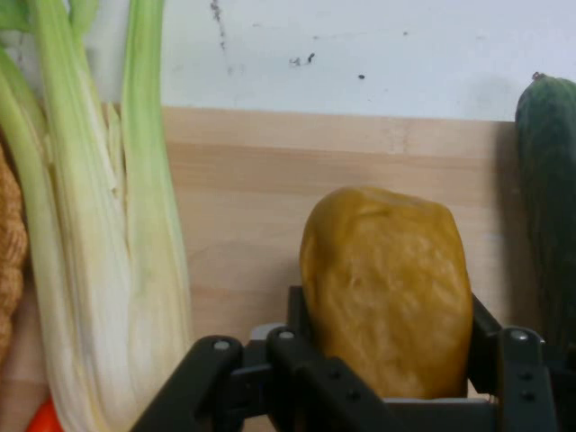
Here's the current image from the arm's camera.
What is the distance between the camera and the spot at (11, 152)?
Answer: 0.253 m
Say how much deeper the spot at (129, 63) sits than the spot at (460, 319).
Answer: 0.123 m
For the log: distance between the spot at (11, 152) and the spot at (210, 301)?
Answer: 0.115 m
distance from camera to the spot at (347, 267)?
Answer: 0.151 m
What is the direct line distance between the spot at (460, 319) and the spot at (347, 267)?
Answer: 0.033 m
